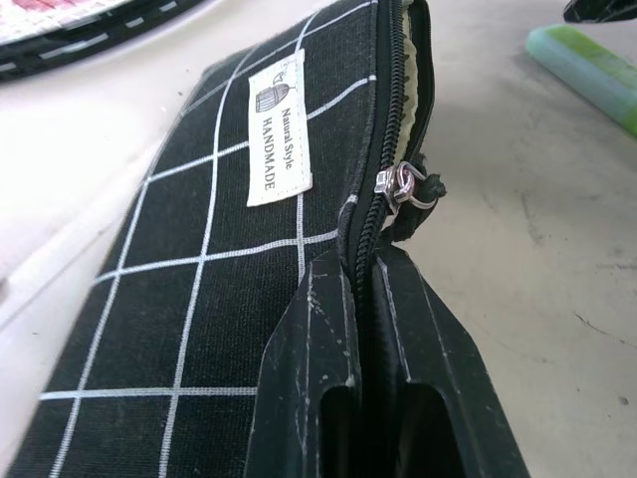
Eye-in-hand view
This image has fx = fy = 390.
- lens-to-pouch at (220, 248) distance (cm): 12.7
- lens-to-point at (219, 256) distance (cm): 12.6
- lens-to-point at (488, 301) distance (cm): 14.5
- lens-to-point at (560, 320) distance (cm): 13.7
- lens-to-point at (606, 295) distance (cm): 13.9
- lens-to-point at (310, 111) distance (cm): 13.0
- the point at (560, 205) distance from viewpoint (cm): 16.4
